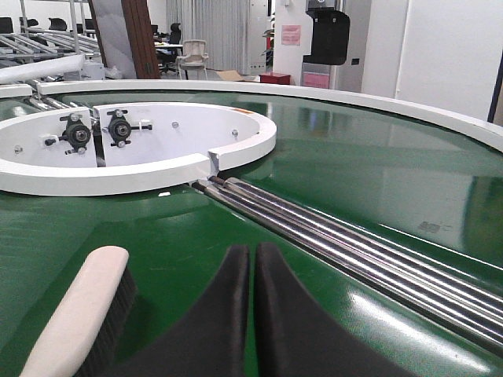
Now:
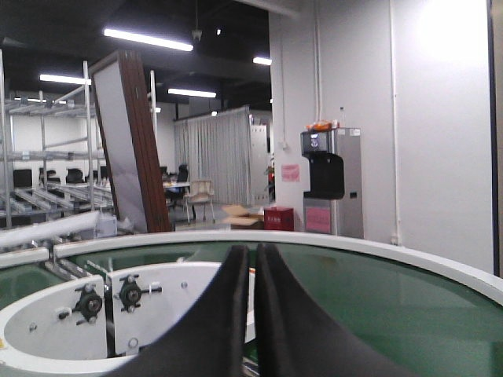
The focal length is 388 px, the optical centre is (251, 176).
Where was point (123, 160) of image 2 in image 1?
[108, 1]
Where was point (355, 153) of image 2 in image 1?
[364, 14]
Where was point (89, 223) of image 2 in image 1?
[74, 65]
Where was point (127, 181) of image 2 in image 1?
[113, 24]
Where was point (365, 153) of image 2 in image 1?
[374, 14]
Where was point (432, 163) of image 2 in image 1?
[444, 29]
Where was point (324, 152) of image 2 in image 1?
[330, 9]
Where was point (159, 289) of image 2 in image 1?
[150, 127]
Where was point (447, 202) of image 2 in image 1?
[451, 72]
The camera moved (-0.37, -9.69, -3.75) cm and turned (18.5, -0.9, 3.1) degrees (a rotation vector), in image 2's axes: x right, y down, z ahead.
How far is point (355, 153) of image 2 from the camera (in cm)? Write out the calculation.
Same point in image 1: (364, 14)
Lens distortion: small
With the camera's turn undone = (364, 14) rotated by (-18.5, 0.9, -3.1) degrees = (357, 142)
Shift in y = 142 - 153 = -11 px
Pixels from centre = 142 - 176 = -34 px
Depth = (focal length * move down - pixels from centre * move ahead) / shift = (388 * (-9.69) - (-34) * (-3.75)) / (-11) = (-3759.72 - 127.5) / (-11) = -3887.22 / (-11) = 353.4 cm
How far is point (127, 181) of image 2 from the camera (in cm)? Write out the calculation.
Same point in image 1: (113, 24)
Lens distortion: small
With the camera's turn undone = (113, 24) rotated by (-18.5, 0.9, -3.1) degrees = (124, 164)
Shift in y = 164 - 181 = -17 px
Pixels from centre = 164 - 176 = -12 px
Depth = (focal length * move down - pixels from centre * move ahead) / shift = (388 * (-9.69) - (-12) * (-3.75)) / (-17) = (-3759.72 - 45) / (-17) = -3804.72 / (-17) = 223.8 cm
